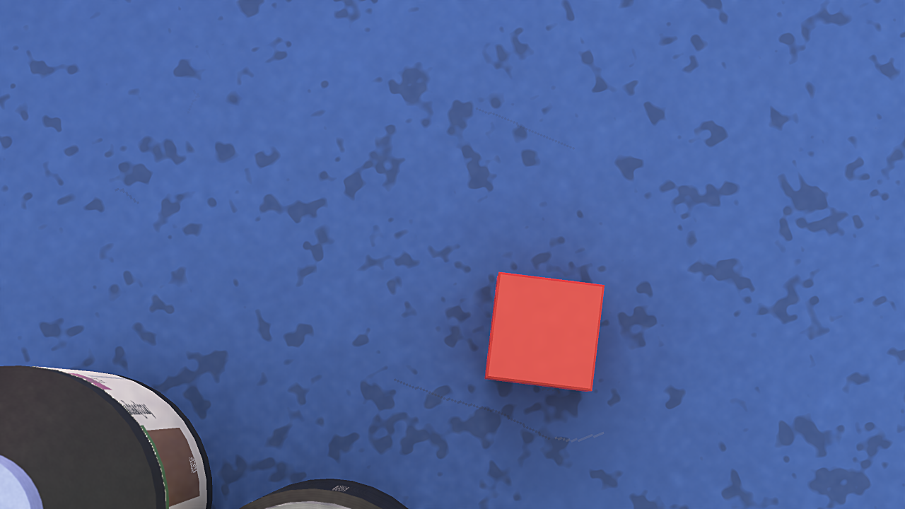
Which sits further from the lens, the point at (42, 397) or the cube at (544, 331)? The cube at (544, 331).
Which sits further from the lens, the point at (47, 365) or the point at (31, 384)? The point at (47, 365).
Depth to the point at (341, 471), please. About 61.7 centimeters.
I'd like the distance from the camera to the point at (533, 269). About 62.1 centimeters.
